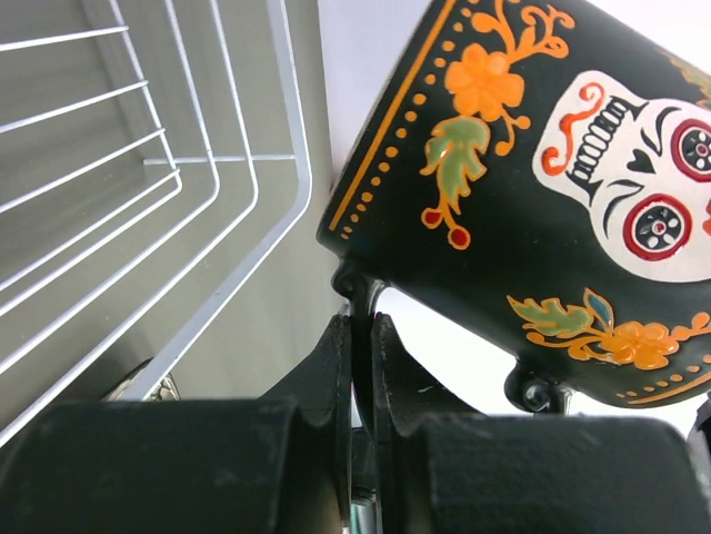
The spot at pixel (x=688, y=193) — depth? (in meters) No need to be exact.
0.09 m
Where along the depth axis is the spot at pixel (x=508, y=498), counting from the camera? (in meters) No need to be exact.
0.03 m
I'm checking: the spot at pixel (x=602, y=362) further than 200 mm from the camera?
No
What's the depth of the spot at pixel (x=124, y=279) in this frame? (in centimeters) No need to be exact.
30 cm
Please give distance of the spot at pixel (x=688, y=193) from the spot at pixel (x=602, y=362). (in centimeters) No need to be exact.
5 cm
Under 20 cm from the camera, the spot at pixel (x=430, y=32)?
Yes
